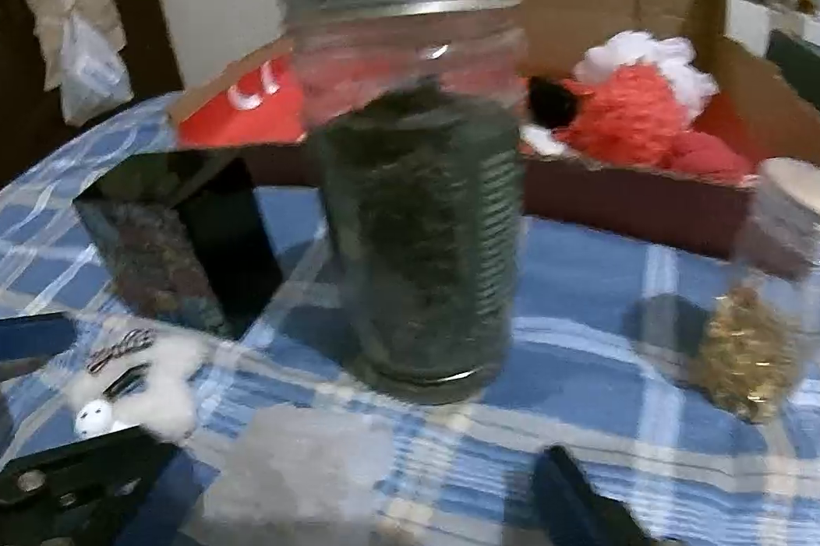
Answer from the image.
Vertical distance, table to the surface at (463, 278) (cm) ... 4.7
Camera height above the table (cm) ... 12.6
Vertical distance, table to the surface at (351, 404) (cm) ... 0.0
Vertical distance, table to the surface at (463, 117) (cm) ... 8.9
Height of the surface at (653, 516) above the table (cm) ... 0.0
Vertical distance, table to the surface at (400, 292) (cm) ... 4.3
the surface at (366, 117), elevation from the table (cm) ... 9.1
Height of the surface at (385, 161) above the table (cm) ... 8.0
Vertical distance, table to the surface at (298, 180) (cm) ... 1.6
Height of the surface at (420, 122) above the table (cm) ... 8.9
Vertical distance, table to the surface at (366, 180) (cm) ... 7.5
